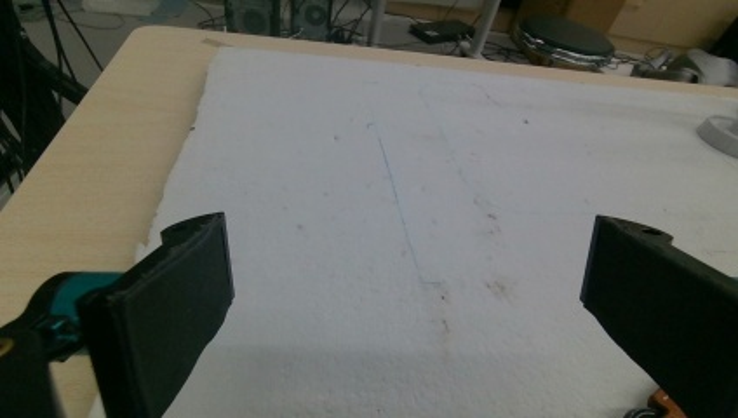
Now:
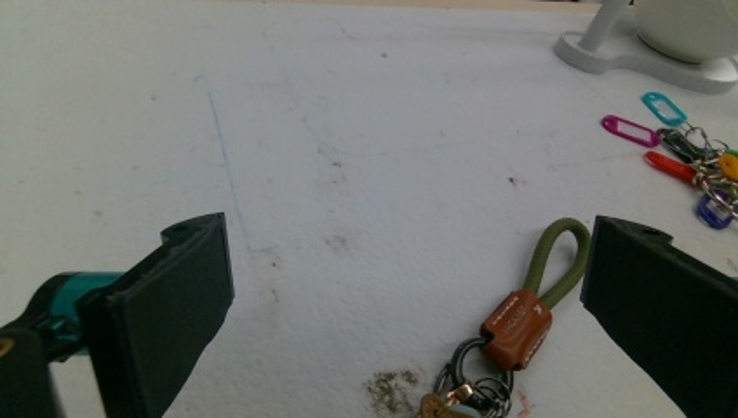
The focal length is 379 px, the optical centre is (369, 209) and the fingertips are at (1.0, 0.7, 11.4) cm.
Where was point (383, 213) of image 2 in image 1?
[537, 268]
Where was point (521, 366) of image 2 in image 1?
out of view
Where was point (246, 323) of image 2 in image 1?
[421, 345]
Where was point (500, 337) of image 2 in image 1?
[675, 414]
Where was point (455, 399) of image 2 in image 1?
out of view
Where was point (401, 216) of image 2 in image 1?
[554, 274]
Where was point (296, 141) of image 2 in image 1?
[455, 190]
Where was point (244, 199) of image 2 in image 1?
[414, 234]
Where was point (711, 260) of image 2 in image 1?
out of view
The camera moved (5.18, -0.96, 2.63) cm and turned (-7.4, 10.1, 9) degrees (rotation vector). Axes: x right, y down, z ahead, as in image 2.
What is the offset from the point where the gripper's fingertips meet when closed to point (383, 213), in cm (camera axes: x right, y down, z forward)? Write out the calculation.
In image 1: (537, 268)
Lens distortion: small
Corrected for the turn = (537, 268) rotated by (7.4, -10.1, -9) degrees = (464, 197)
Disparity in x = 464 - 383 = 81 px
Pixels from centre = 464 - 369 = 95 px
Depth = (focal length * move right - pixels from centre * move ahead) / disparity = (379 * 5.18 - 95 * 2.63) / 81 = (1963.22 - 249.85) / 81 = 1713.37 / 81 = 21.2 cm
Right of the camera = (x - centre x) * depth / focal length = (383 - 369) * 21.2 / 379 = 0.8 cm
Down from the camera = (y - centre y) * depth / focal length = (213 - 209) * 21.2 / 379 = 0.2 cm
From the fingertips = (right, down, depth) - fingertips = (0.8, 0.2, 21.2) - (1.0, 0.7, 11.4) = (-0.2, -0.5, 9.8) cm
Between the fingers? no
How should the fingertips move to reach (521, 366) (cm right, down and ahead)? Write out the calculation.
In image 1: out of view, so can't triangulate
Depth: about 15.6 cm
Right of the camera = (x - centre x) * depth / focal length = (521 - 369) * 15.6 / 379 = 6.3 cm
Down from the camera = (y - centre y) * depth / focal length = (366 - 209) * 15.6 / 379 = 6.5 cm
From the fingertips = (right, down, depth) - fingertips = (6.3, 6.5, 15.6) - (1.0, 0.7, 11.4) = (5.3, 5.8, 4.2) cm
Between the fingers? no
